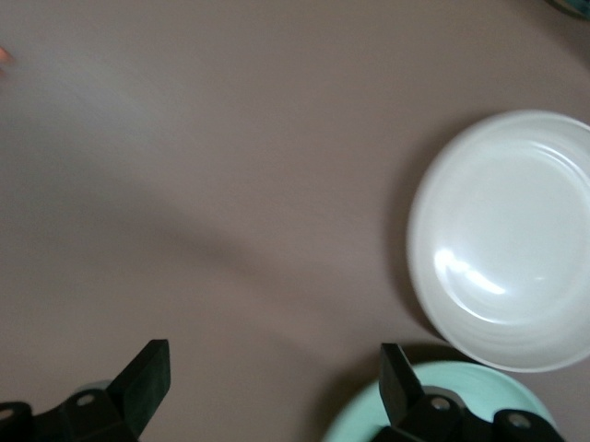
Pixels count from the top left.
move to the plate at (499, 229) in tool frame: 17 cm to the right / 5 cm up / 12 cm forward
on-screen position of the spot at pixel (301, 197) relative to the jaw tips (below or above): above
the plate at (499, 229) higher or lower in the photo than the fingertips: higher
